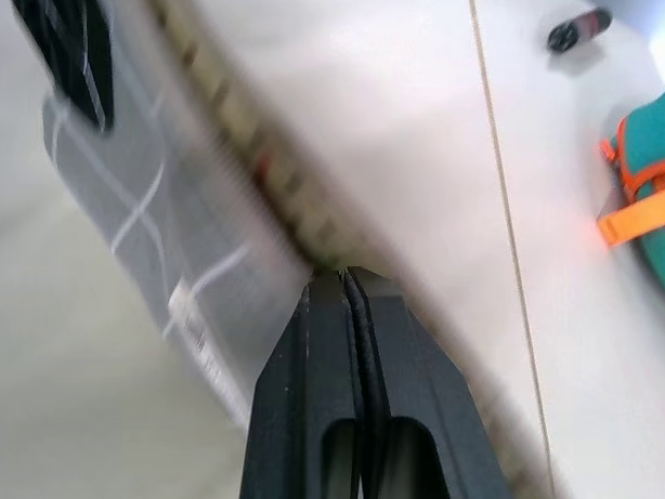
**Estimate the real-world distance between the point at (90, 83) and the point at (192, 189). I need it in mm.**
Approximately 50 millimeters.

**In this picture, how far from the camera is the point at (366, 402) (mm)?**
63 millimeters from the camera.

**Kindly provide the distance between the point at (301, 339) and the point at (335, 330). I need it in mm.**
Estimated: 6 millimeters.

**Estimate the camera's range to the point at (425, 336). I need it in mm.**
Estimated at 71 millimeters.

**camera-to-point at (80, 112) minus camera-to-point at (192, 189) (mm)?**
The point at (80, 112) is farther by 22 millimeters.

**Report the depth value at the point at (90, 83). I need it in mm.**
The depth is 120 millimeters.

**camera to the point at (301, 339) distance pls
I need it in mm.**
Estimated at 67 millimeters.

